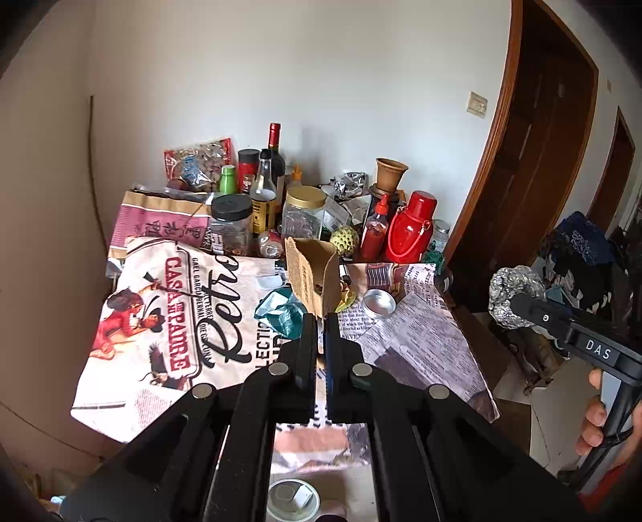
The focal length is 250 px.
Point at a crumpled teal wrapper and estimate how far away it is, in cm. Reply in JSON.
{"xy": [281, 311], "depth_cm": 42.5}
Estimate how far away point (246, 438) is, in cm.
4.7
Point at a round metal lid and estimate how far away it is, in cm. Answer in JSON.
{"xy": [378, 303], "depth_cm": 50.7}
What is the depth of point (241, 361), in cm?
36.8
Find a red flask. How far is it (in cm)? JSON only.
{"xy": [411, 227], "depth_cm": 54.7}
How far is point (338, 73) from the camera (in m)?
0.588
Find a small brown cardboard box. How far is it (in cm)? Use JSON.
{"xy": [311, 277], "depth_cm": 12.6}
